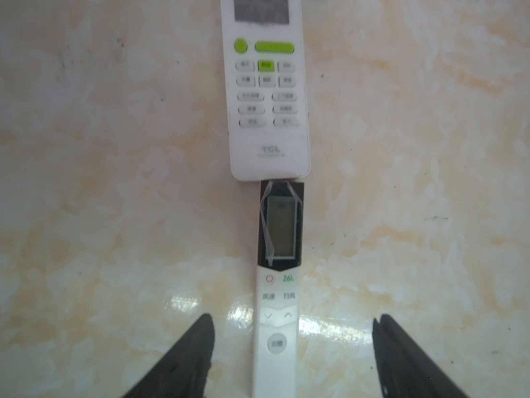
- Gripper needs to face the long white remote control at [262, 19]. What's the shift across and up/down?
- Left 0.7 inches, up 4.7 inches.
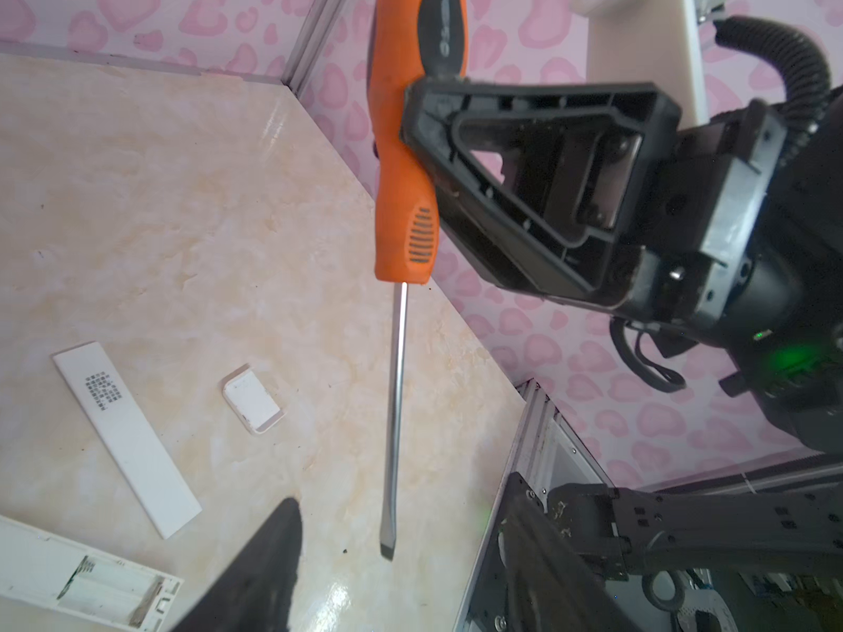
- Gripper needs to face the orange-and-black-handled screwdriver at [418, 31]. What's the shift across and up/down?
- Right 0.2 inches, up 4.3 inches.
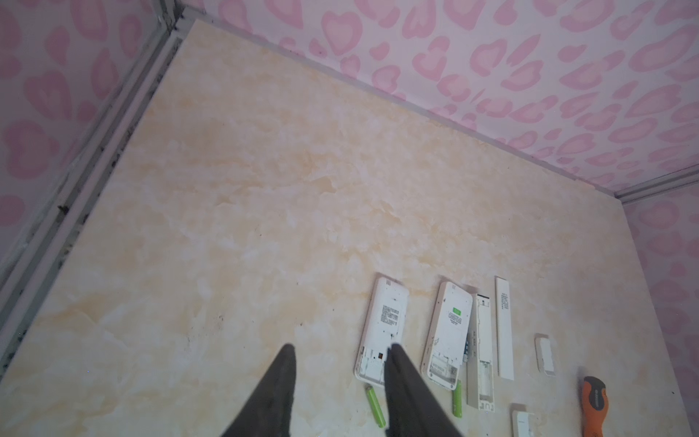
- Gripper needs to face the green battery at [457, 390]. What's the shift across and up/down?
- Right 6.8 inches, down 10.9 inches.
